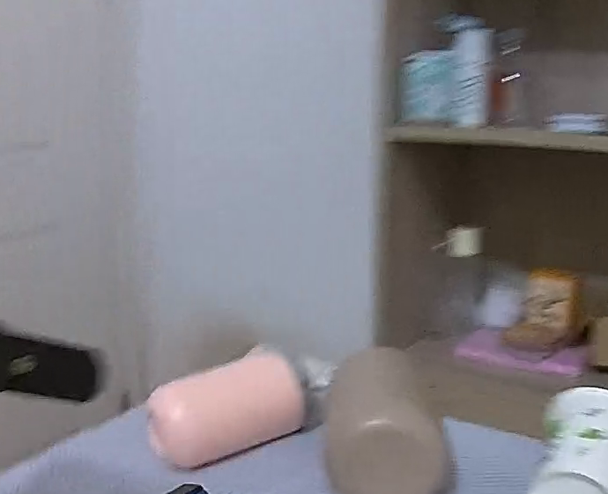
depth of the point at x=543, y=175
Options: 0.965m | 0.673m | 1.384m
0.965m
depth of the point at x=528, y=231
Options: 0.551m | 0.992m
0.992m
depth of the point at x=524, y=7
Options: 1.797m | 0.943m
0.943m
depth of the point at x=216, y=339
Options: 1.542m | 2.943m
1.542m
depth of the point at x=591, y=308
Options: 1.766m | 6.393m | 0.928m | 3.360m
0.928m
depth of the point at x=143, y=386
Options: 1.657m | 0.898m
1.657m
